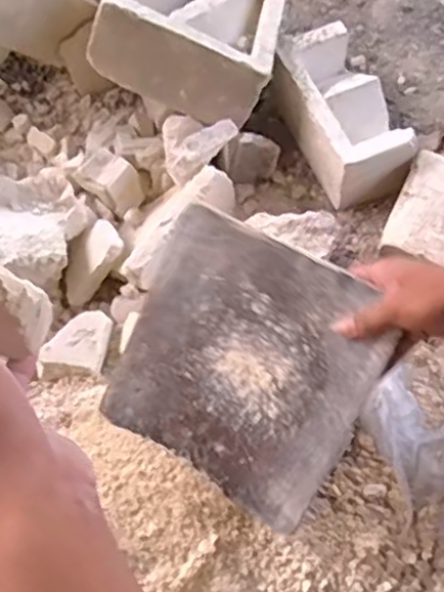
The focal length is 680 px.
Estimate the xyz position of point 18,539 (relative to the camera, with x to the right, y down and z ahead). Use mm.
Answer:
(-72, 87, 239)

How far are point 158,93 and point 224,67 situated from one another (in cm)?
10.3

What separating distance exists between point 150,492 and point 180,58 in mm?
487

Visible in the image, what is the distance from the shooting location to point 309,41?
0.867 m

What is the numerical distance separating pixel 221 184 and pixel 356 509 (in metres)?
0.405

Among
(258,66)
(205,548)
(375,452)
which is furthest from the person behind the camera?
(258,66)

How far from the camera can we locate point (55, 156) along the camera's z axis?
948 millimetres

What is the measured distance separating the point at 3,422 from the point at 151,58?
0.652 metres

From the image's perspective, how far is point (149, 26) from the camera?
78.4 centimetres

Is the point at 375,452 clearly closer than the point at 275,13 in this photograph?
Yes

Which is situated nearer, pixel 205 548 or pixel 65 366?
pixel 205 548

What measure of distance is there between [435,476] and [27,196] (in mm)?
566

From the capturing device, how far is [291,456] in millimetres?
632

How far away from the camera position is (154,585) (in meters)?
0.611

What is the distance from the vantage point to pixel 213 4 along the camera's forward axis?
849mm

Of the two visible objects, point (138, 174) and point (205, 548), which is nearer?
point (205, 548)

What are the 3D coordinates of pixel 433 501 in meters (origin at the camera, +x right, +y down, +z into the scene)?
(0.225, 0.218, 0.692)

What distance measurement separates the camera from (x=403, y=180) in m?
0.854

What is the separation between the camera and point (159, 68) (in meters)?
0.827

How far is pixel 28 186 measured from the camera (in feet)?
2.714

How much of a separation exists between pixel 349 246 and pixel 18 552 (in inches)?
26.84

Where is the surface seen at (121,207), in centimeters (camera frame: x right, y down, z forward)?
(-12.4, -10.8, 86.4)

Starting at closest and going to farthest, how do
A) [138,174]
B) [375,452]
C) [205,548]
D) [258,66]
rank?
[205,548] < [375,452] < [258,66] < [138,174]
